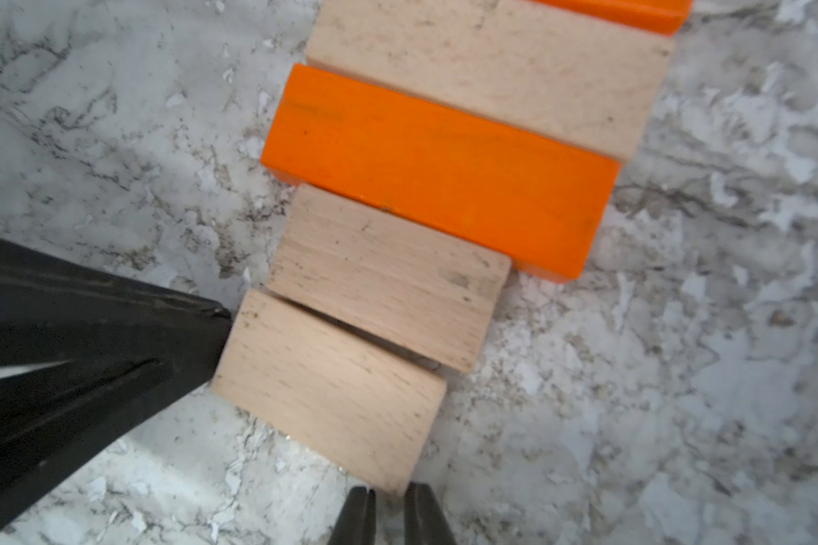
wondering how long the small tan wooden block at (336, 391) is
Answer in metres. Answer in JSON.
=> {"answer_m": 0.058}
Along whichever side is longest, how long is the orange wooden bar at (463, 173)? Answer in metres. Answer in JSON.
=> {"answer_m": 0.087}
How about the orange wooden bar at (463, 173), does it exceed 0.07 meters across? Answer in JSON.
=> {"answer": false}
Do you know how wide the small tan wooden block at (336, 391) is? Answer in metres. Answer in JSON.
=> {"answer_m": 0.030}
Estimate how far from the lens the orange wooden bar at (463, 173) is. Answer in metres. Answer in JSON.
=> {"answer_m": 0.089}
